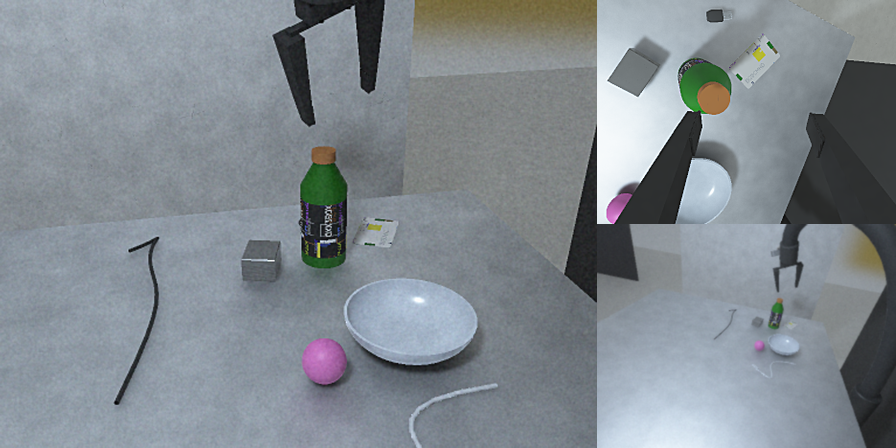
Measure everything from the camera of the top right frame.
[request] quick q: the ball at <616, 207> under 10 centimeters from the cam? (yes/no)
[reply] No
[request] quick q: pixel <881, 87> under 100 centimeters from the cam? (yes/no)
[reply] Yes
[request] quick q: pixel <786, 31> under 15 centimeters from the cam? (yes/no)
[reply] No
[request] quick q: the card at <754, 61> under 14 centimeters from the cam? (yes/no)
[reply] No
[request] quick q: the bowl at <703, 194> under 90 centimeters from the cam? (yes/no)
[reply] Yes
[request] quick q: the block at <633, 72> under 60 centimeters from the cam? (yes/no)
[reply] Yes
